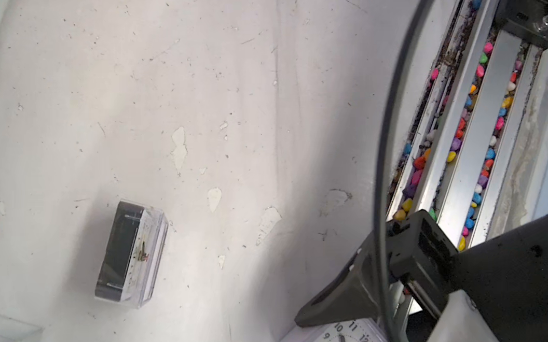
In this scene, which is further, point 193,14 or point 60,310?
point 193,14

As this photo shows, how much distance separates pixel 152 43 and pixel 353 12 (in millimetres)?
184

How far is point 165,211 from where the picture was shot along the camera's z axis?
0.857 feet

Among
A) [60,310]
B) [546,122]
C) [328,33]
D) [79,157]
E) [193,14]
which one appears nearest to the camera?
[60,310]

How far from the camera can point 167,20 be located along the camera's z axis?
0.990 feet

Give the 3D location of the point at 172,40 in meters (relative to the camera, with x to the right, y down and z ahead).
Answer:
(-0.089, -0.105, 0.298)

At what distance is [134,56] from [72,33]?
5.6 centimetres

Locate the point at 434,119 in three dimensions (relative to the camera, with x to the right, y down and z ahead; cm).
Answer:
(13.7, -4.1, 35.1)

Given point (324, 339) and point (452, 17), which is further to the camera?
point (452, 17)

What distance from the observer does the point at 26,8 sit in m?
0.27

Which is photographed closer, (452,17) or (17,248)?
(17,248)

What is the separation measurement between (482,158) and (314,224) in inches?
6.35

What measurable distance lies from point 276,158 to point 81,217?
0.16 meters

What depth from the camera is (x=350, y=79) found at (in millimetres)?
331

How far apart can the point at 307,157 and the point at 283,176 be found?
0.03m

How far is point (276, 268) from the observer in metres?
0.27

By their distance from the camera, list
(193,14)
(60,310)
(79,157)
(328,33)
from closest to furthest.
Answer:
(60,310), (79,157), (193,14), (328,33)

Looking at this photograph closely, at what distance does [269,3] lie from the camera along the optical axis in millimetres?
330

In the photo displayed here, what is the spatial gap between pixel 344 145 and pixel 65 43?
0.815 feet

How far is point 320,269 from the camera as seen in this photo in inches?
11.12

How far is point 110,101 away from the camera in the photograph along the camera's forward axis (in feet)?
0.89

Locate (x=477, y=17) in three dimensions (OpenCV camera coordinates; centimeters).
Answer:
(18.3, -13.2, 38.3)

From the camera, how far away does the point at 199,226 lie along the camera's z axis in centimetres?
26.6
